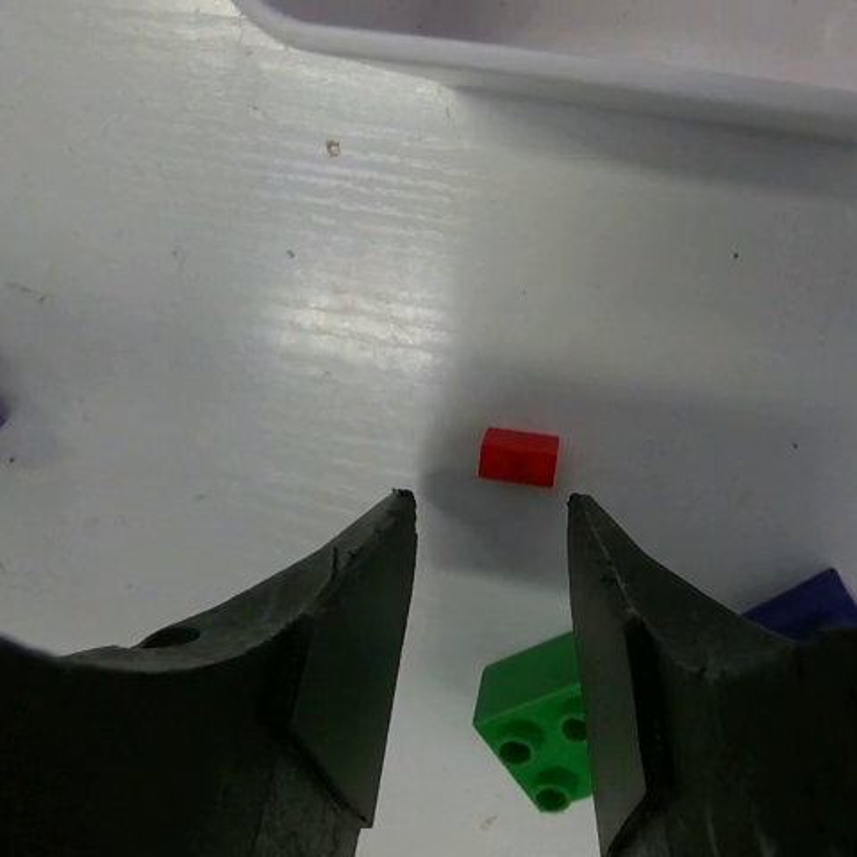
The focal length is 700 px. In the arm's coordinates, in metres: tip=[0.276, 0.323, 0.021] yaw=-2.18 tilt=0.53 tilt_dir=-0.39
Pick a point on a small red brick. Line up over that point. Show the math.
Small red brick: pixel (518, 456)
Spot straight below the gripper: (496, 493)
Offset right in the image ≈ 0.005 m
Offset up in the image ≈ 0.012 m
Image right, in the arm's axes = (cos(yaw), sin(yaw)) = (cos(-2.18), sin(-2.18)) = (-0.572, -0.820)
Image up, in the arm's axes = (-sin(yaw), cos(yaw)) = (0.820, -0.572)
Move = offset right × image right + offset up × image up = 0.005 × (-0.572, -0.820) + 0.012 × (0.820, -0.572) = (0.007, -0.011) m
New position = tip + move = (0.276, 0.323) + (0.007, -0.011) = (0.283, 0.312) m
Distance to move = √(0.007² + (-0.011)²) = 0.013 m
Lined up before the move (within 0.02 m)? 0.013 < 0.02, so yes
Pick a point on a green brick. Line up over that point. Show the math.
Green brick: pixel (541, 723)
Spot straight below the gripper: (496, 493)
Offset right in the image ≈ 0.012 m
Offset up in the image ≈ -0.049 m
Image right, in the arm's axes = (cos(yaw), sin(yaw)) = (cos(-2.18), sin(-2.18)) = (-0.572, -0.820)
Image up, in the arm's axes = (-sin(yaw), cos(yaw)) = (0.820, -0.572)
Move = offset right × image right + offset up × image up = 0.012 × (-0.572, -0.820) + (-0.049) × (0.820, -0.572) = (-0.047, 0.018) m
New position = tip + move = (0.276, 0.323) + (-0.047, 0.018) = (0.229, 0.341) m
Distance to move = √((-0.047)² + 0.018²) = 0.050 m
Lined up before the move (within 0.02 m)? 0.050 ≥ 0.02, so no
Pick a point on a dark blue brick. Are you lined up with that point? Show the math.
Dark blue brick: pixel (807, 600)
Spot straight below the gripper: (496, 493)
Offset right in the image ≈ 0.070 m
Offset up in the image ≈ -0.021 m
Image right, in the arm's axes = (cos(yaw), sin(yaw)) = (cos(-2.18), sin(-2.18)) = (-0.572, -0.820)
Image up, in the arm's axes = (-sin(yaw), cos(yaw)) = (0.820, -0.572)
Move = offset right × image right + offset up × image up = 0.070 × (-0.572, -0.820) + (-0.021) × (0.820, -0.572) = (-0.057, -0.045) m
New position = tip + move = (0.276, 0.323) + (-0.057, -0.045) = (0.219, 0.278) m
Distance to move = √((-0.057)² + (-0.045)²) = 0.073 m
Lined up (within 0.02 m)? 0.073 ≥ 0.02, so no
